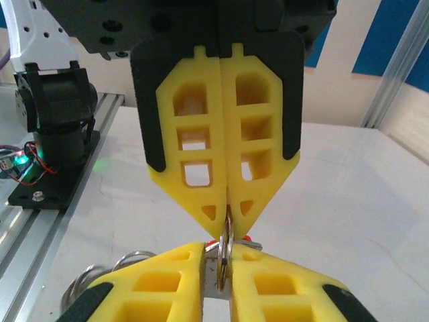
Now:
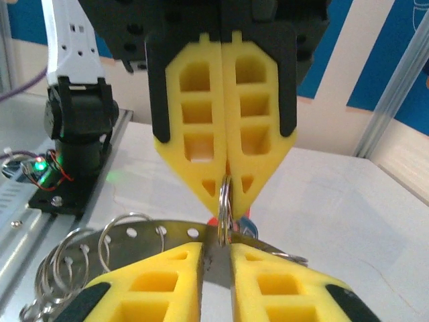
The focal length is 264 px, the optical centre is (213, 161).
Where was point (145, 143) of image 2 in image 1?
[136, 128]
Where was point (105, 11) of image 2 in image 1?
moved
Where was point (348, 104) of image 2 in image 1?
[353, 71]
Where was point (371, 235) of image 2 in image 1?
[378, 211]
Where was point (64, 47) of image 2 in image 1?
[26, 29]
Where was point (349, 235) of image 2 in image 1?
[354, 212]
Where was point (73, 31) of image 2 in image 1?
[34, 8]
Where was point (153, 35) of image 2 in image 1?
moved
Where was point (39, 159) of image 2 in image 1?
[20, 153]
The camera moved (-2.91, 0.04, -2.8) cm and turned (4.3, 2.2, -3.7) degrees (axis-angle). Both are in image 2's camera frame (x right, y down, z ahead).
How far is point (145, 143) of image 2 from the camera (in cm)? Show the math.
Same point in image 1: (136, 128)
Lens distortion: small
Without the rotation = (136, 128) rotated by (-4.3, -2.2, 3.7) degrees = (127, 142)
Shift in x = 127 − 145 = -18 px
Pixels from centre = 127 − 213 = -86 px
Depth = (focal length × move right − pixels from centre × move ahead) / shift = (264 × (-2.91) − (-86) × (-2.8)) / (-18) = (-768.24 − 240.8) / (-18) = -1009.04 / (-18) = 56.1 cm
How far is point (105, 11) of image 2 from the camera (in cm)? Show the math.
Same point in image 1: it moved, so can't triangulate
Estimated depth ≈ 9.6 cm
